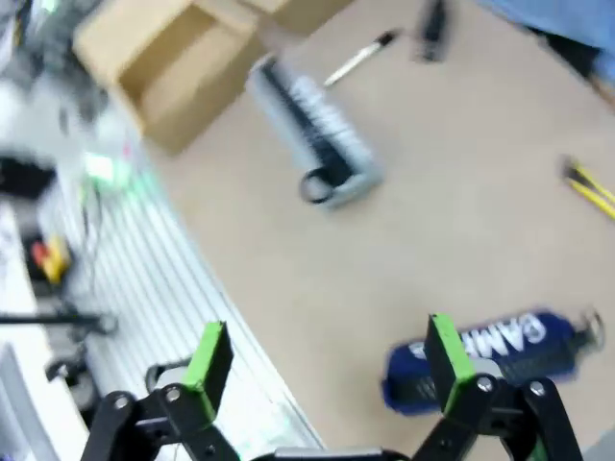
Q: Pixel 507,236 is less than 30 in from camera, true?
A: yes
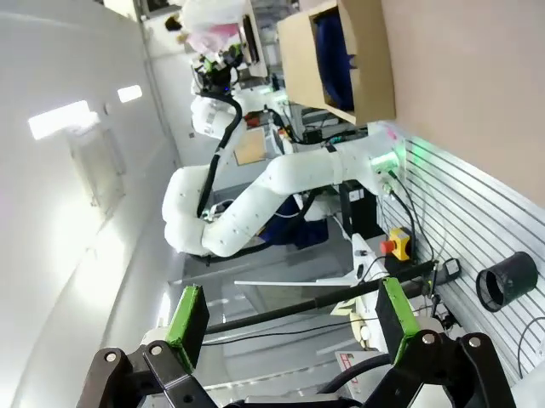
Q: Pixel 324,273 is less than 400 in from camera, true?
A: yes
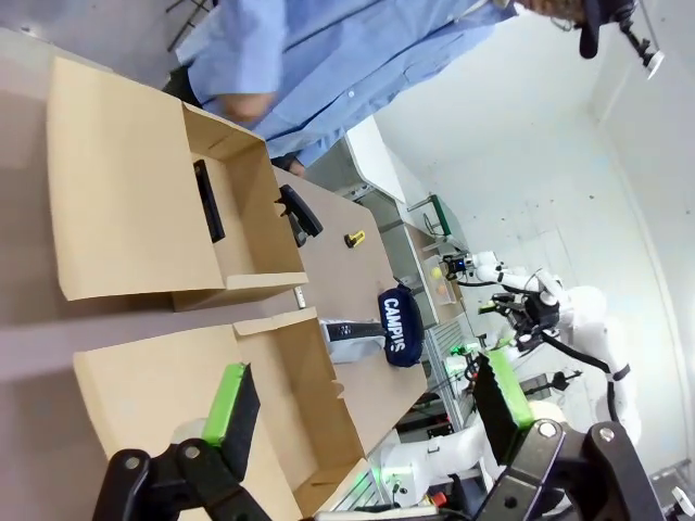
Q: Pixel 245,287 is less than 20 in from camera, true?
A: yes
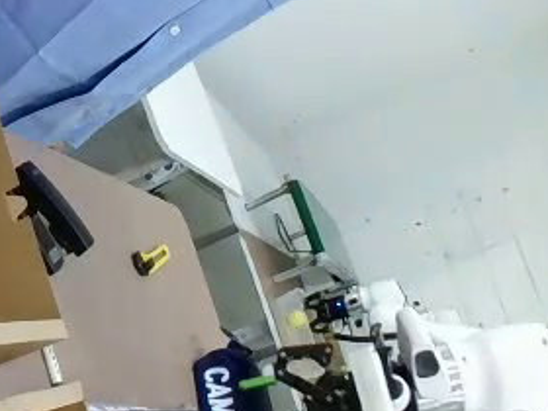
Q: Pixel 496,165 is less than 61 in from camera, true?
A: no
